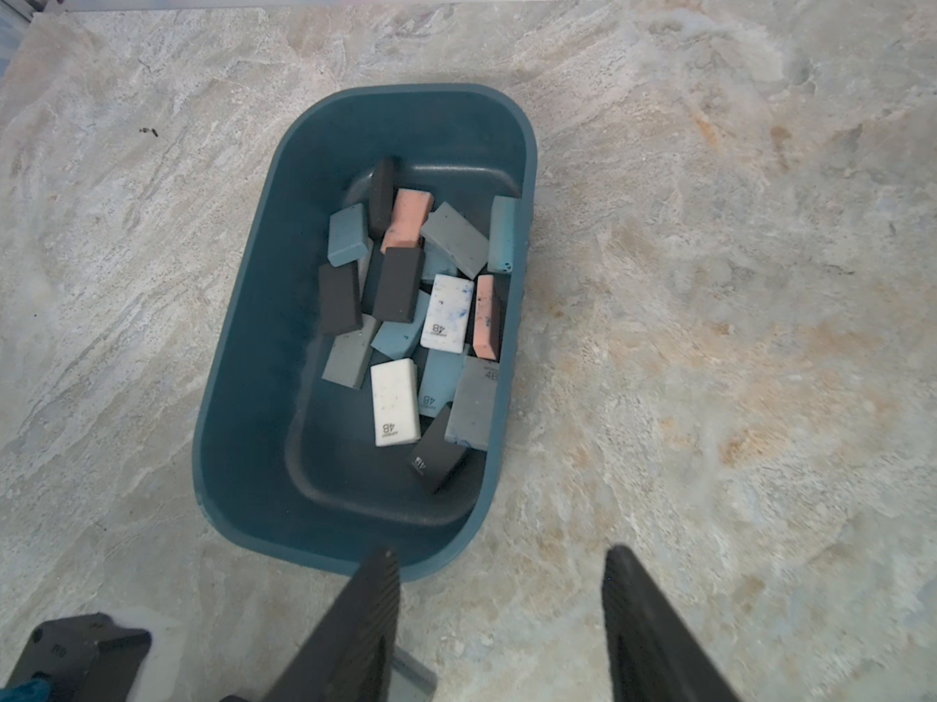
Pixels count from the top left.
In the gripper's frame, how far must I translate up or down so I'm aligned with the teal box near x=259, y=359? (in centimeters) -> You'd move 6.1 centimeters down.
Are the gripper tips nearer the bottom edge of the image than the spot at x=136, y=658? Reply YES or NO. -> NO.
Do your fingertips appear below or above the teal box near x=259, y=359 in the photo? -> In the photo, the fingertips are below the teal box near x=259, y=359.
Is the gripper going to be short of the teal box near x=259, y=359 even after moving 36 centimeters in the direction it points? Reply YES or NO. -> NO
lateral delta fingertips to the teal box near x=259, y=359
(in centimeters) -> Looks like 14.6 centimeters to the left.
